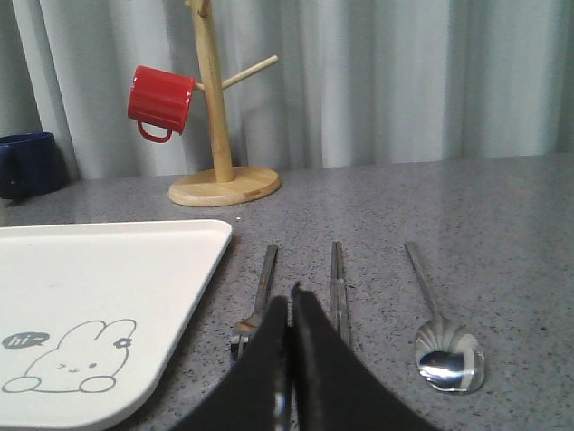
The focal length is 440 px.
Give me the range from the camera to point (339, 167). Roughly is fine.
0.66 m
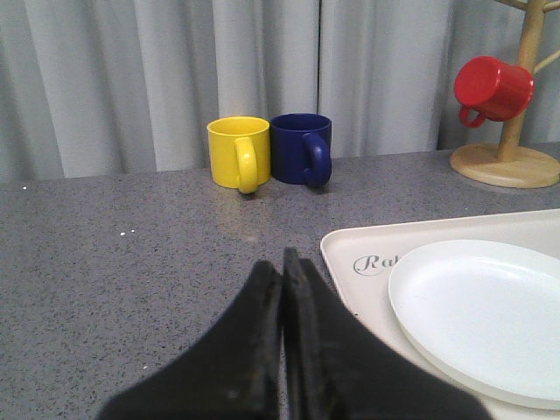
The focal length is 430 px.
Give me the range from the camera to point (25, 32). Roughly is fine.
0.60 m
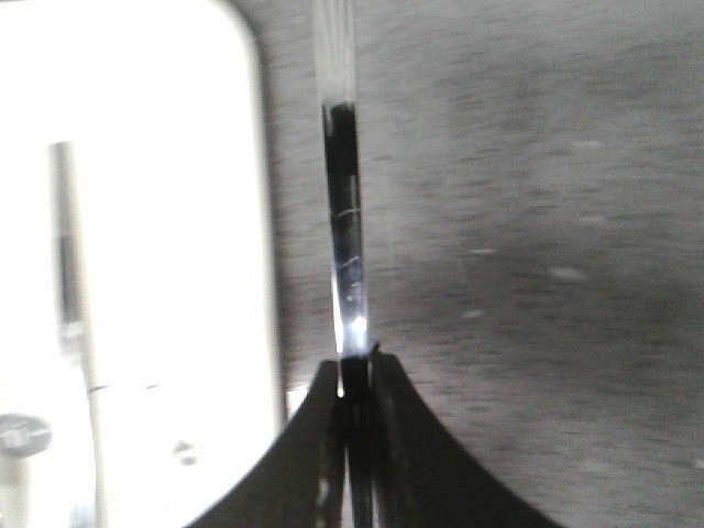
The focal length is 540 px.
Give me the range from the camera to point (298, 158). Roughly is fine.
0.21 m
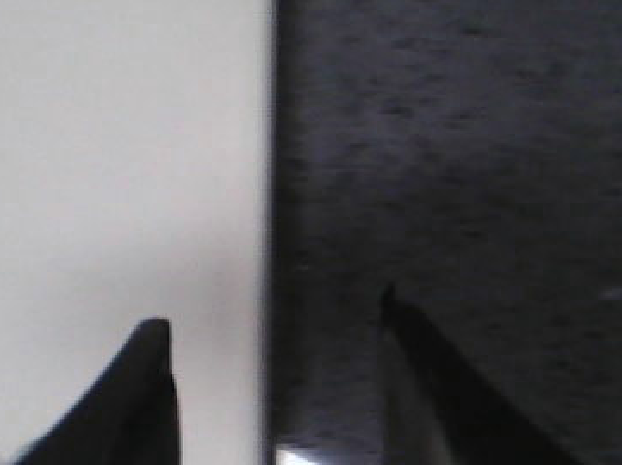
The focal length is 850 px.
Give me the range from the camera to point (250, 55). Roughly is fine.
0.19 m
